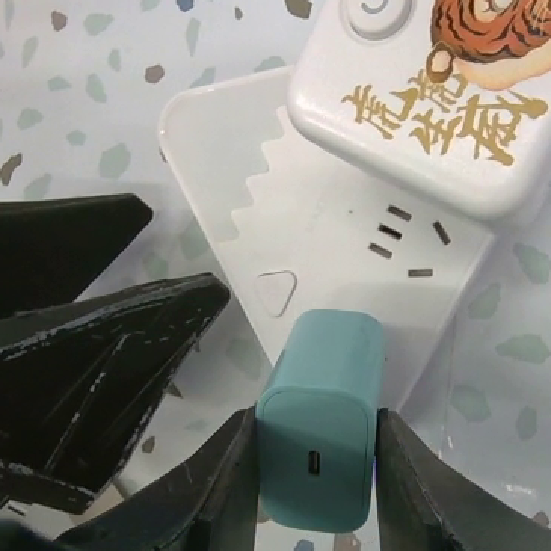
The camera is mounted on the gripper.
To reach the horizontal middle of the picture, the white cube adaptor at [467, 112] must slide left.
Given the location of the teal plug at [319, 402], the move that brings the white cube adaptor at [467, 112] there in camera terms is 2.8cm to the left, 5.6cm down and 1.8cm forward.
direction to move the white power strip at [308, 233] to reach the white cube adaptor, left or right: right
the white power strip is the destination; in depth from the camera, the white cube adaptor goes farther
The teal plug is the target; the vertical direction the white power strip needs to travel in the image is down.
